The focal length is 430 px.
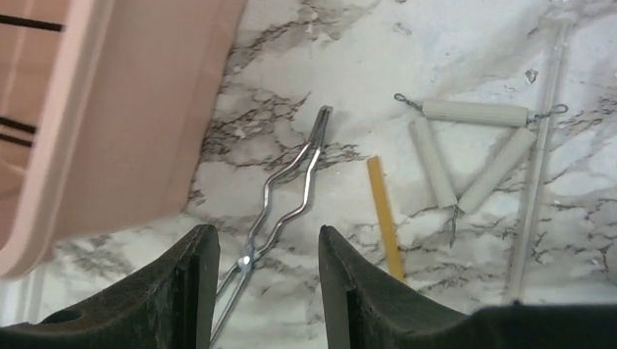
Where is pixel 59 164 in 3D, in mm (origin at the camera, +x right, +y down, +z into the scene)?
(-107, -4, 175)

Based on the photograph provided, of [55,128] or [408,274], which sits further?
[408,274]

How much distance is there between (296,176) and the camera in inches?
11.38

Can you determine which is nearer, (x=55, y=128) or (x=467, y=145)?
(x=55, y=128)

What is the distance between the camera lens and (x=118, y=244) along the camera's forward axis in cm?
33.9

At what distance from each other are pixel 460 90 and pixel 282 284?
6.59 inches

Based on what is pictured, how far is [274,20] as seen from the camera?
0.302 m

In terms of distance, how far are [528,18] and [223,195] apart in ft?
0.725

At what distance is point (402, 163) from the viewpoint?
0.266 metres

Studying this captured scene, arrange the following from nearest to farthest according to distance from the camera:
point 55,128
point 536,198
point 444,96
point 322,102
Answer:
1. point 55,128
2. point 536,198
3. point 444,96
4. point 322,102

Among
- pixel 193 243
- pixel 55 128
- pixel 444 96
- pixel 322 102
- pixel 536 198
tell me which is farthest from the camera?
pixel 322 102

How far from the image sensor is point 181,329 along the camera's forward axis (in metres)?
0.095

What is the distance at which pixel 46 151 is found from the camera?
172 millimetres

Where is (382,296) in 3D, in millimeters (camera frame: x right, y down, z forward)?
(14, 24, 84)

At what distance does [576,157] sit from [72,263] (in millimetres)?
380

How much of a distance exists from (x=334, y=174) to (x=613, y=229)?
0.501 ft

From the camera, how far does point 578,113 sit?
0.236 m

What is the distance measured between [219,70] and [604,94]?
0.757ft

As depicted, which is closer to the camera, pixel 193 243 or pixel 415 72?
pixel 193 243

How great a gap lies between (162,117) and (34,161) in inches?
3.29

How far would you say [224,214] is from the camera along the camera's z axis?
307 millimetres

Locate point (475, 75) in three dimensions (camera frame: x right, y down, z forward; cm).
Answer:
(9.7, -5.7, 25.4)

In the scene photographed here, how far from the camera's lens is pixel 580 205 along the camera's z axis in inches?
9.17
